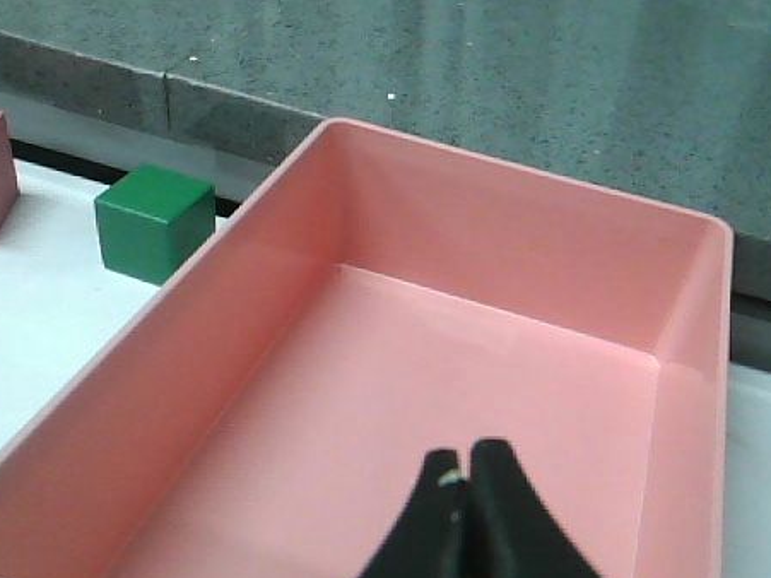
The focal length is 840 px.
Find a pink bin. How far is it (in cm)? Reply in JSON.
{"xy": [411, 294], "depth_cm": 52.9}
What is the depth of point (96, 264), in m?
0.515
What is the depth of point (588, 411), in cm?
47.4
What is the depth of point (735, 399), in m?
0.504
